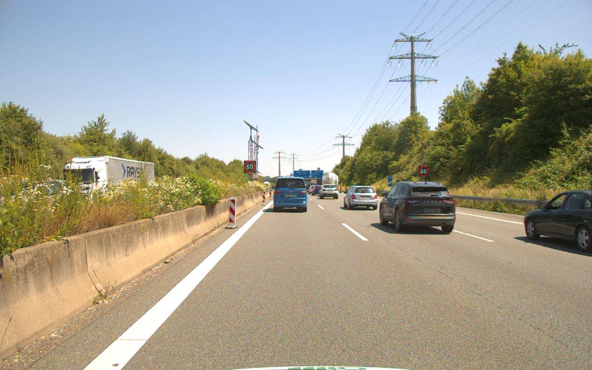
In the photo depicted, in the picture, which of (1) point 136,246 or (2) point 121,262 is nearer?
(2) point 121,262

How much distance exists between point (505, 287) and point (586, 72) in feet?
118

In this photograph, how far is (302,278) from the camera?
8.10 meters

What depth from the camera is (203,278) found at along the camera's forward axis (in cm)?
808

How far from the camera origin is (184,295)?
6.89m

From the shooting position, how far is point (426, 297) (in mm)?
6870

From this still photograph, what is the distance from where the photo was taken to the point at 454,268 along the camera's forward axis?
9147 millimetres

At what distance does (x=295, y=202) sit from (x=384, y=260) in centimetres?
1701

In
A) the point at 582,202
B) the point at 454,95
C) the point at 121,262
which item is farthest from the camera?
the point at 454,95

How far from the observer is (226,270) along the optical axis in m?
8.75

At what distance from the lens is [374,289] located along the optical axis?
730 cm

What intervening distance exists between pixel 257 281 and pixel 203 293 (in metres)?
1.06

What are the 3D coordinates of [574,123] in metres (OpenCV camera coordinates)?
(20.40, -4.15, 37.12)

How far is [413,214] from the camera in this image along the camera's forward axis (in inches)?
609

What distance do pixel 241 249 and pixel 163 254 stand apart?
227 centimetres

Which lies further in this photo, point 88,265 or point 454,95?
point 454,95

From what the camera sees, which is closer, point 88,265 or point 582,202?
point 88,265

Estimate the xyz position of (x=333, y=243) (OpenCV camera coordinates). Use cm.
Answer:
(84, 152, 1290)

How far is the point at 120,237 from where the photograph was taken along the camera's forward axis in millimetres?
7680

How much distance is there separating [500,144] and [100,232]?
43587mm

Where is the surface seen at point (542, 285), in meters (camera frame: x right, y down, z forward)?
(3.73, 1.52, 7.67)

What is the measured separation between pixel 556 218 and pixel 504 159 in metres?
31.7

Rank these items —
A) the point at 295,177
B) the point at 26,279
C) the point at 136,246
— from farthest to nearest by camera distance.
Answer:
the point at 295,177 → the point at 136,246 → the point at 26,279
